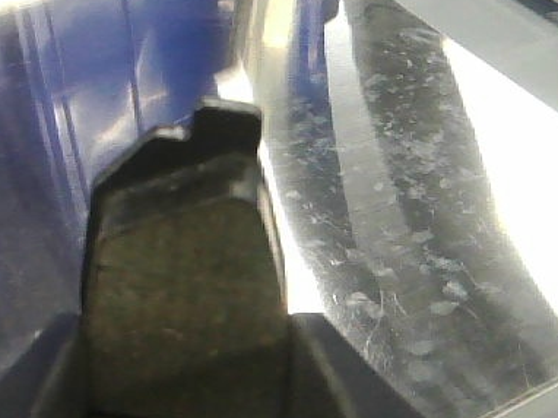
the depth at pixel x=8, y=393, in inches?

3.4 in

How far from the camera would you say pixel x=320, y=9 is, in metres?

0.722 m

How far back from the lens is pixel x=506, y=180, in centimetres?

55.9 cm

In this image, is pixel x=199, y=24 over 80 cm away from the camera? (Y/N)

N

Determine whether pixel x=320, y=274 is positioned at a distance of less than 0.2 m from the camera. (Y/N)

N

